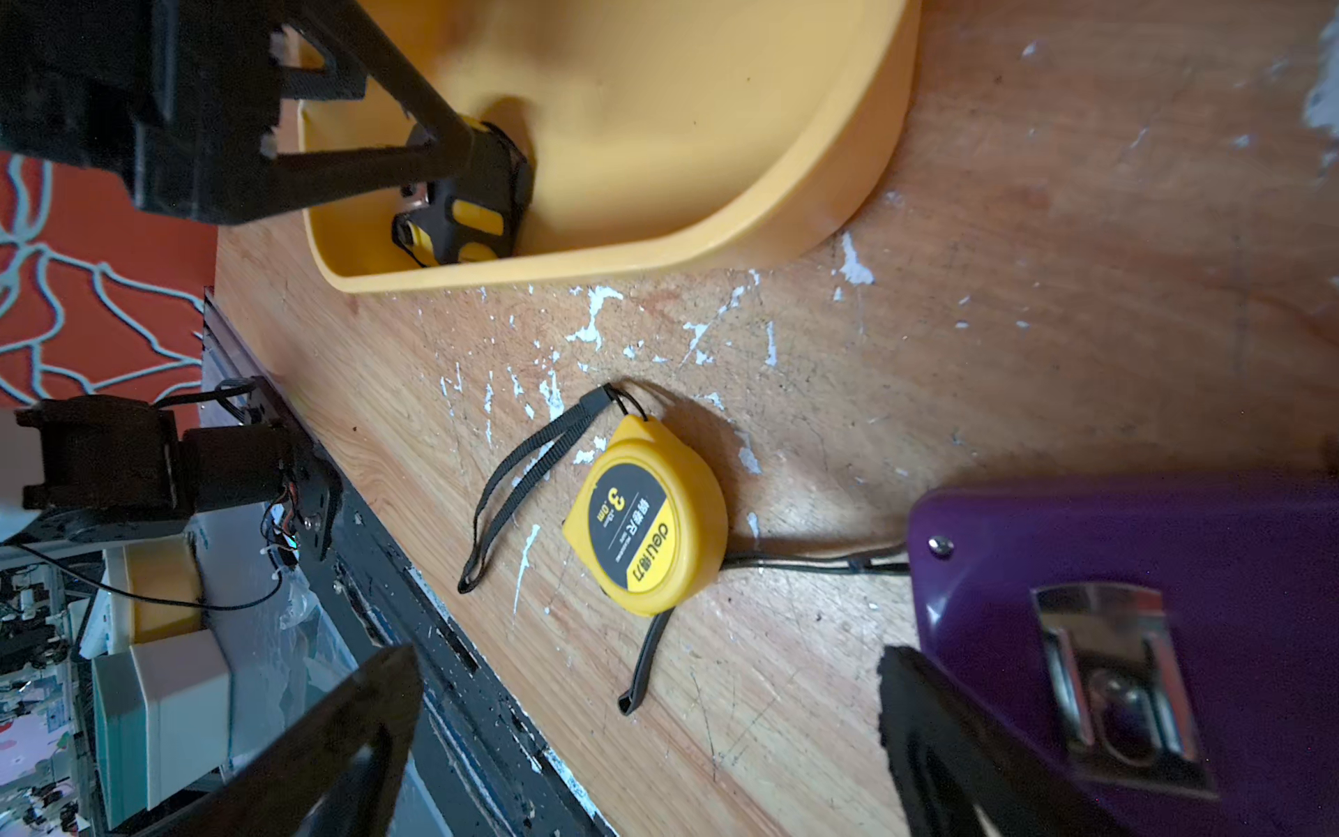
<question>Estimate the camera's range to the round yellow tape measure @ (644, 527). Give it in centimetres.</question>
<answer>15.4</answer>
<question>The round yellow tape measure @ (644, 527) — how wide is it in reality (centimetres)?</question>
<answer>5.5</answer>
